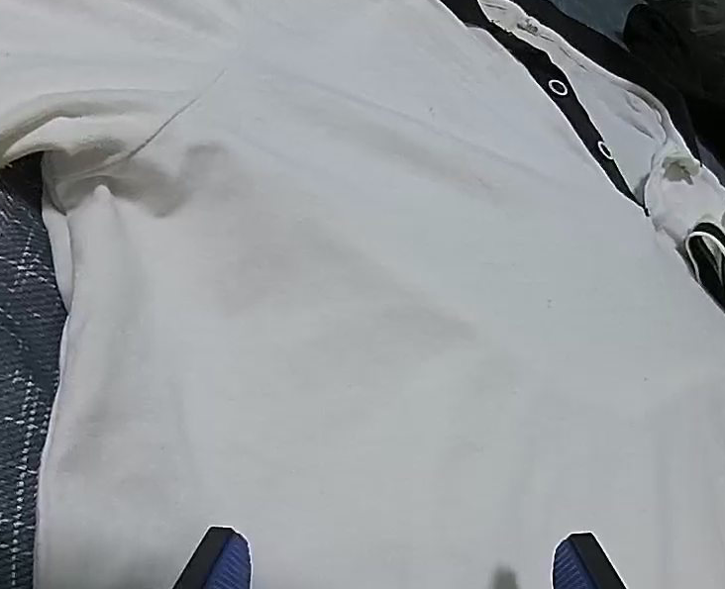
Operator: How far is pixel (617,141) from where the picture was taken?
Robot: Approximately 326 mm.
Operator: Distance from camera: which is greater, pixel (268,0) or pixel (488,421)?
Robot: Pixel (268,0).
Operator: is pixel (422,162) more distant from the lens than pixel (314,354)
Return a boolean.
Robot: True
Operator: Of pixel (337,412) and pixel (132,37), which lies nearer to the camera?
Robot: Pixel (337,412).
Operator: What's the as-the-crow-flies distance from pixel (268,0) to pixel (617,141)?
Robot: Approximately 219 mm.
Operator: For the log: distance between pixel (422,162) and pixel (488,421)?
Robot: Approximately 87 mm.
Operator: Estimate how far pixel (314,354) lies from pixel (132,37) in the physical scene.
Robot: Approximately 105 mm.
